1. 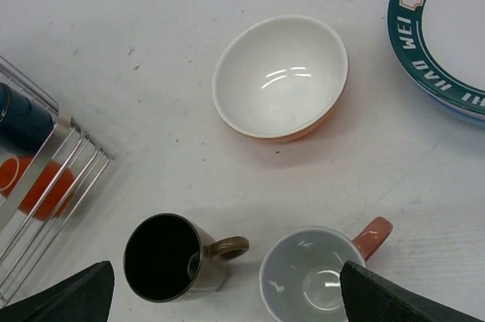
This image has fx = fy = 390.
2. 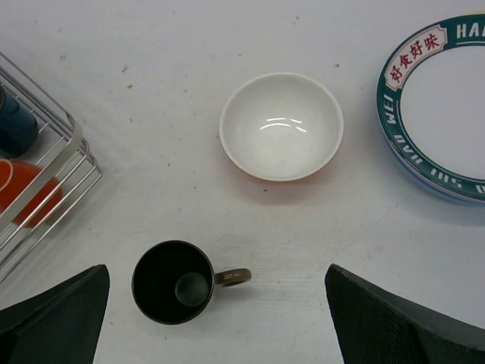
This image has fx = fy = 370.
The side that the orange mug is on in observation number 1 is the left.
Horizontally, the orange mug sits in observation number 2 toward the left.
